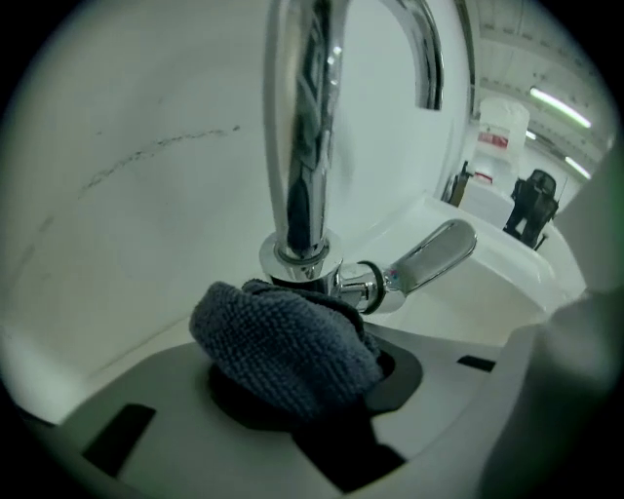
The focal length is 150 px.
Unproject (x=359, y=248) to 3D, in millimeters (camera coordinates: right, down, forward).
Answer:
(75, -3, 225)

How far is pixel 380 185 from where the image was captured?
21.7 cm

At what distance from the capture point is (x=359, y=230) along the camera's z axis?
0.227 metres

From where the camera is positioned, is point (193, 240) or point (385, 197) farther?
point (385, 197)

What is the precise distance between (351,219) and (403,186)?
0.192 meters

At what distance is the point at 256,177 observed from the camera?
0.096 meters

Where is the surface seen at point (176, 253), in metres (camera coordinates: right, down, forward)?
(-0.092, 0.003, 0.080)

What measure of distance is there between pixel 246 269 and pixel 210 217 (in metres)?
0.056

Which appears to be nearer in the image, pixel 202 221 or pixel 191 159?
pixel 191 159

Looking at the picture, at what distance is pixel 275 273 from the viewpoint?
3.95 inches

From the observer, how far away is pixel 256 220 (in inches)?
4.42

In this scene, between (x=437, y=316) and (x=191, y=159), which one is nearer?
(x=191, y=159)

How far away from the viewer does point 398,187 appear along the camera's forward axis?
0.870 ft

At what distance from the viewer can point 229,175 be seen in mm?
83

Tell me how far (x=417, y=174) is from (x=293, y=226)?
432mm

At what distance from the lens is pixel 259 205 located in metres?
0.108

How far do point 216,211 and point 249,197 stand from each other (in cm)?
2.5
